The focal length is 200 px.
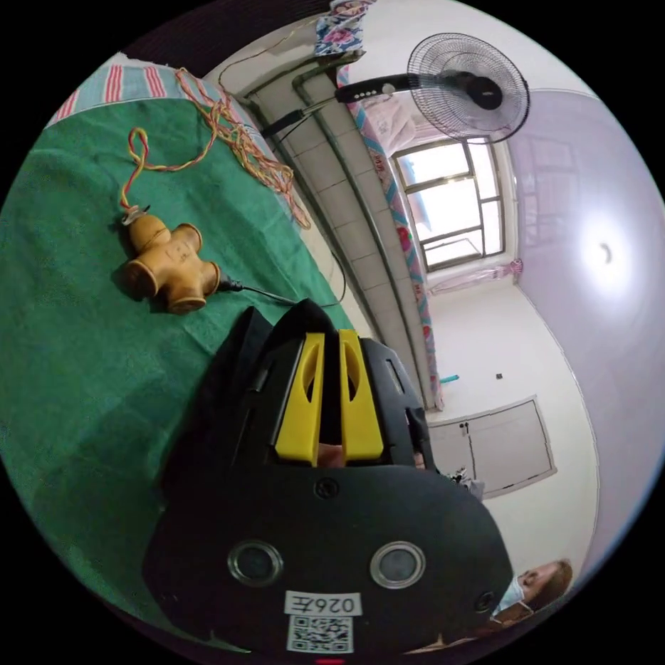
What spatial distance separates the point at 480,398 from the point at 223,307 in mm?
3160

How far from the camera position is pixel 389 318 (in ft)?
4.81

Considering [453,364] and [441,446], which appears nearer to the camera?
[441,446]

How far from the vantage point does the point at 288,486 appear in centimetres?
4.6

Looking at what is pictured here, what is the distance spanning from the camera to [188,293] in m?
0.15

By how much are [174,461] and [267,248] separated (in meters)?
0.31

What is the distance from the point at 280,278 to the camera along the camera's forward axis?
1.068 ft

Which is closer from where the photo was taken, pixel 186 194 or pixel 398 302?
pixel 186 194

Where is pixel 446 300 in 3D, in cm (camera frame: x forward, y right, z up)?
(348.4, 219.6, 61.5)

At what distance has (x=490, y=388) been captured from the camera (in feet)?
7.46

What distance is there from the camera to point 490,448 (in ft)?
5.97

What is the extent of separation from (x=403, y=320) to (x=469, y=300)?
9.107ft

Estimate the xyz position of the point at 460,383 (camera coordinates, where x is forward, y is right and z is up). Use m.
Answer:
(2.560, 1.885, -0.743)

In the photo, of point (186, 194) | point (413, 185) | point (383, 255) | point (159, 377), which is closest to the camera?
point (159, 377)

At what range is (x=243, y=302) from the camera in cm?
25.2

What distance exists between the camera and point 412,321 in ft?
4.77

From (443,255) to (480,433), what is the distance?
299.6 centimetres

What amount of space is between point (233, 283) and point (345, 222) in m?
0.98

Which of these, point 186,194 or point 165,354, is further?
point 186,194

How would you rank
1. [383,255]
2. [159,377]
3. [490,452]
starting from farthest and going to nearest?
[490,452]
[383,255]
[159,377]

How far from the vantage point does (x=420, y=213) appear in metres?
2.75

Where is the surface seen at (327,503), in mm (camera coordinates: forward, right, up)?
(42, -1, -46)

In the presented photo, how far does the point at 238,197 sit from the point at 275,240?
98mm
